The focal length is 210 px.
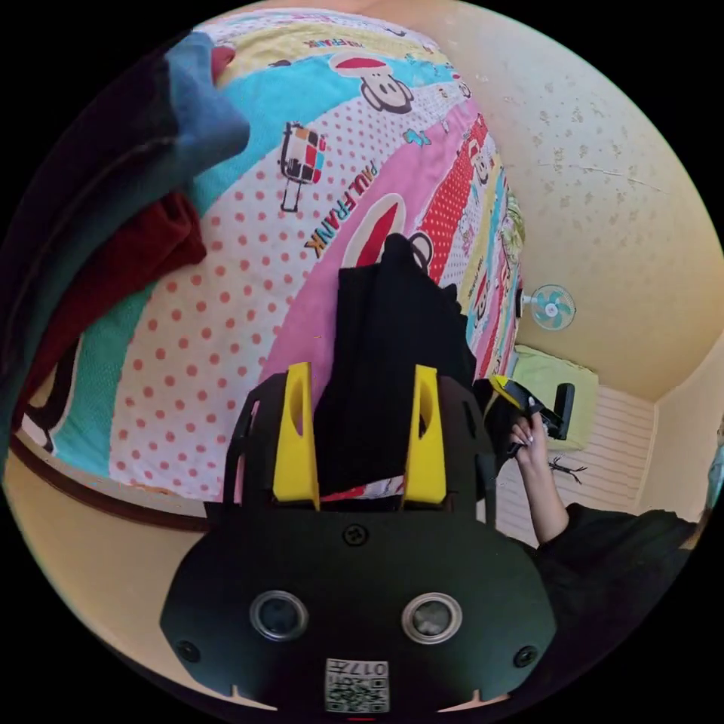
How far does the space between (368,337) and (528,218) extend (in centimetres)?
151.4

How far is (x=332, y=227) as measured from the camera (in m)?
0.193

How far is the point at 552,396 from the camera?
170.7 cm

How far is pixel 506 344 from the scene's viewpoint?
1.163 meters

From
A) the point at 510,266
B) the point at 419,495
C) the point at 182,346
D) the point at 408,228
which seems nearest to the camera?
the point at 419,495

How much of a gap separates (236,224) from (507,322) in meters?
1.320

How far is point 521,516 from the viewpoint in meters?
1.690

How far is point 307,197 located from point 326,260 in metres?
0.067

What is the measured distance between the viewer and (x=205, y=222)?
106 millimetres

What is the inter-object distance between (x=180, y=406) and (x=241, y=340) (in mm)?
71

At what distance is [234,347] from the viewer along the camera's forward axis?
0.490ft

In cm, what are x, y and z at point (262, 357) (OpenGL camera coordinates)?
(-8.7, 1.1, -16.9)

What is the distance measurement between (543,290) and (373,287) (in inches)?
63.43

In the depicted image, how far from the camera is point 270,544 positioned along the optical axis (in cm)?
4.2

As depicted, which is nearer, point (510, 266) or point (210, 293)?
point (210, 293)

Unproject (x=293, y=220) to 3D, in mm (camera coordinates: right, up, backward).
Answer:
(-64, 135, -158)

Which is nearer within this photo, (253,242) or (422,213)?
(253,242)

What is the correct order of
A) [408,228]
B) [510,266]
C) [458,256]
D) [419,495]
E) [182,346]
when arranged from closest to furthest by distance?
1. [419,495]
2. [182,346]
3. [408,228]
4. [458,256]
5. [510,266]

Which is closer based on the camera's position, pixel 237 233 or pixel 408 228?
pixel 237 233

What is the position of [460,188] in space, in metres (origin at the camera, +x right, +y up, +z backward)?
(0.227, 0.431, -0.364)

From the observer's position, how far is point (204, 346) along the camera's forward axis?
131 millimetres

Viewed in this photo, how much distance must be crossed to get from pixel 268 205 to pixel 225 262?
0.206 ft

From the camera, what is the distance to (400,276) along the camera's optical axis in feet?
0.781
